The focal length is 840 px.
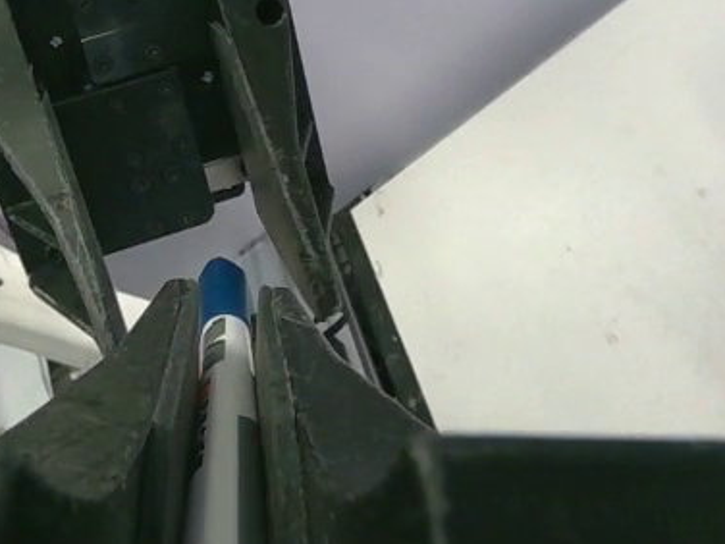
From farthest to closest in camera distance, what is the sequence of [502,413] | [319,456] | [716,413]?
[502,413], [716,413], [319,456]

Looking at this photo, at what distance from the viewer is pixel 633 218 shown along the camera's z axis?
63.2 cm

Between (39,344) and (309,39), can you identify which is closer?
(39,344)

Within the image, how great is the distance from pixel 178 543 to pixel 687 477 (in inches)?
2.44

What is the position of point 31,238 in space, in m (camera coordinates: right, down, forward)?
(-0.097, -0.010, 0.235)

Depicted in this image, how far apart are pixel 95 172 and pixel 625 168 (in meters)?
0.51

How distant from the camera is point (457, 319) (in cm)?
68.4

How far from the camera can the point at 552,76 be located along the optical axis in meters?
0.77

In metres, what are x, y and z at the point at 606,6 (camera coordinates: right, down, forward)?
(0.230, -0.254, 0.816)

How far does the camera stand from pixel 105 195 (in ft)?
0.78

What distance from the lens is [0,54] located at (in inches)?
7.79

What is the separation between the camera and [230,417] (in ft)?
0.35

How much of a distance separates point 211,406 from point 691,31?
680 mm

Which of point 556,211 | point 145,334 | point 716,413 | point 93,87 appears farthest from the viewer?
point 556,211

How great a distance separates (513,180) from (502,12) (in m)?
0.18

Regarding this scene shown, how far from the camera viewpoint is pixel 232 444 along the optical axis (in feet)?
0.33

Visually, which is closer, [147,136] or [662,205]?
[147,136]

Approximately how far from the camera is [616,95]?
27.85 inches

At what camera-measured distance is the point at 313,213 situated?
0.655ft

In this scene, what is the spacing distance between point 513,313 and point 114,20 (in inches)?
18.86

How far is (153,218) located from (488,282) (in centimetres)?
46.6

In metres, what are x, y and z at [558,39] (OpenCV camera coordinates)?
(0.187, -0.226, 0.825)

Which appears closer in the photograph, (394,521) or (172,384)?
(394,521)
